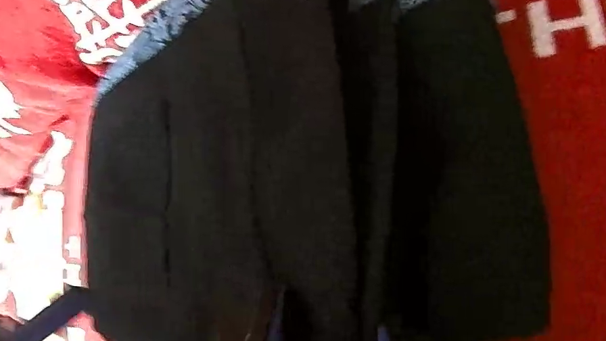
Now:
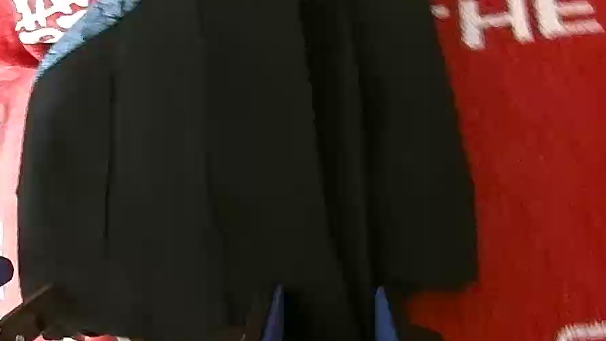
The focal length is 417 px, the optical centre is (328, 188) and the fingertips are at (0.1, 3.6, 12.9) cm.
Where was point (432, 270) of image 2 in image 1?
[497, 310]
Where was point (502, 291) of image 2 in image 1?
[574, 333]
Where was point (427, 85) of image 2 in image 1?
[493, 106]
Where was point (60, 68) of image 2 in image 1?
[116, 93]
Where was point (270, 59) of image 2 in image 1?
[313, 85]
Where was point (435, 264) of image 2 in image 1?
[500, 304]
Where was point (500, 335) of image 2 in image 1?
out of view
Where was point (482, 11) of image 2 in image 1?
[553, 16]
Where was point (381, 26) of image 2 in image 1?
[436, 40]
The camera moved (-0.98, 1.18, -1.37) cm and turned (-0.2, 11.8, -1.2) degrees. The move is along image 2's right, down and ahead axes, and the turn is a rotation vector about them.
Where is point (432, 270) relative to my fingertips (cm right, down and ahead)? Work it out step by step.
Same point in image 1: (497, 310)
Lens distortion: too large to triangulate
Estimated depth: about 13.8 cm
Right of the camera: about 3.6 cm
Down from the camera: about 2.8 cm
From the fingertips = (right, down, depth) - fingertips = (3.6, 2.8, 13.8) - (0.1, 3.6, 12.9) = (3.5, -0.8, 0.9) cm
Would closing now pinch that exact spot? maybe
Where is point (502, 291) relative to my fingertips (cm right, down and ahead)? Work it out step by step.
Same point in image 1: (574, 333)
Lens distortion: too large to triangulate
Estimated depth: about 15.3 cm
Right of the camera: about 7.0 cm
Down from the camera: about 4.1 cm
From the fingertips = (right, down, depth) - fingertips = (7.0, 4.1, 15.3) - (0.1, 3.6, 12.9) = (6.9, 0.5, 2.4) cm
Would closing now pinch that exact spot? no
